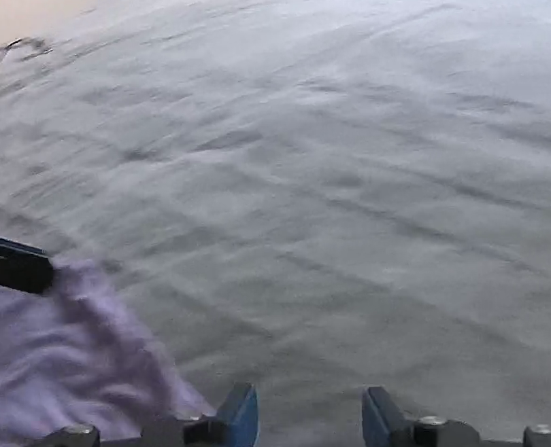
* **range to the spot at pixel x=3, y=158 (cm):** 45.9
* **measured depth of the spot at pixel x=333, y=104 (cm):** 45.4
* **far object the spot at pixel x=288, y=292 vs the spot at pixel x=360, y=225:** spot at pixel x=360, y=225
